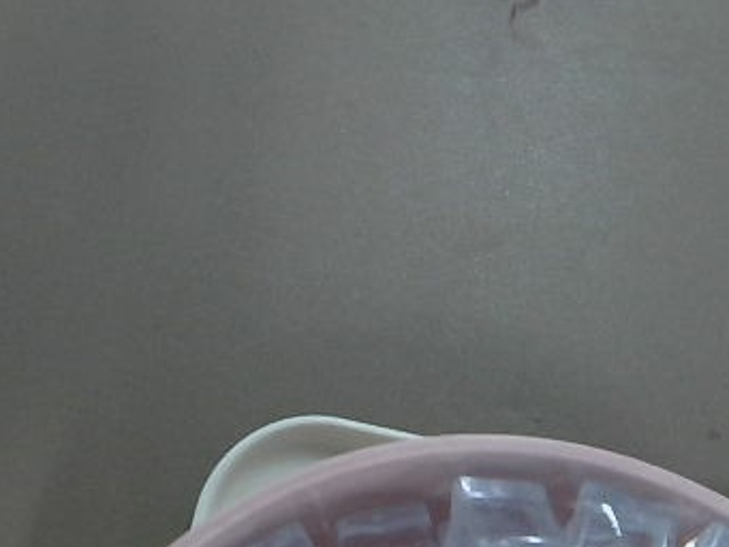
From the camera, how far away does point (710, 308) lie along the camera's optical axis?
1.068 ft

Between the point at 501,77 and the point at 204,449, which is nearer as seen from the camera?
the point at 204,449

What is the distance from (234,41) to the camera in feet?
1.13

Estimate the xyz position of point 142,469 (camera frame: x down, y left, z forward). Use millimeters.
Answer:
(58, 66, 294)

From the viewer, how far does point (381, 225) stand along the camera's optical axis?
0.33m

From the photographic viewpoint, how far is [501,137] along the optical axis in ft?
1.11

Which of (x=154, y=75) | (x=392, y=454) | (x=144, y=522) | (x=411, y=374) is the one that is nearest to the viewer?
(x=392, y=454)

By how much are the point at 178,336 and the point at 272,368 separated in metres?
0.03

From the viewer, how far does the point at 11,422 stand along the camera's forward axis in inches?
11.60

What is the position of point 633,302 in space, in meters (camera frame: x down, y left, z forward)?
(0.009, -0.086, 0.324)

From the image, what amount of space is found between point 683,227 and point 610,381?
60 mm

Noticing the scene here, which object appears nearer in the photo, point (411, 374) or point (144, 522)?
point (144, 522)

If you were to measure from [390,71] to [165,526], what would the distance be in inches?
6.65

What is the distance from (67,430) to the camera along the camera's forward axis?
0.969 ft

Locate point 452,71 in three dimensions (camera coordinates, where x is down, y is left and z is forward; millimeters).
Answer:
(-71, -30, 346)

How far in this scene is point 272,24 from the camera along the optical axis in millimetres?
347

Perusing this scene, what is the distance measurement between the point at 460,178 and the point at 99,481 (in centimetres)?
15.1

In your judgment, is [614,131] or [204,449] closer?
[204,449]

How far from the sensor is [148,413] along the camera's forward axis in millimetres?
299

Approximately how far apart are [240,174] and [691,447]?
0.17 metres

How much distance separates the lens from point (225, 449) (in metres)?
0.30

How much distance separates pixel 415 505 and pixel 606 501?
0.133 feet

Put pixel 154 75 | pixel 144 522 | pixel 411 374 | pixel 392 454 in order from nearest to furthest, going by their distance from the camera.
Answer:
1. pixel 392 454
2. pixel 144 522
3. pixel 411 374
4. pixel 154 75
